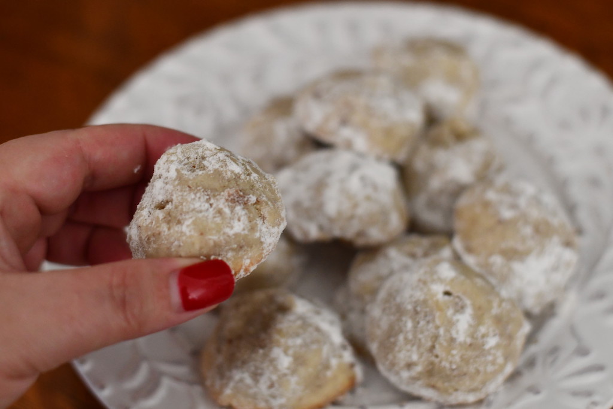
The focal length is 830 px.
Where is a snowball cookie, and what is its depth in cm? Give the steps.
Location: (444, 332)
Edge pixels: (367, 310), (519, 354)
Size in the image = sqrt((519 - 367)^2 + (354 - 310)^2) = 158 px
Physical size ≈ 4.2 cm
Distance = focal length * physical size / size in the image = 830 * 4.2 / 158 = 22.1 cm
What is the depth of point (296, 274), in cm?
27.4
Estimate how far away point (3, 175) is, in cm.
19.9
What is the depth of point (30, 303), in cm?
17.1
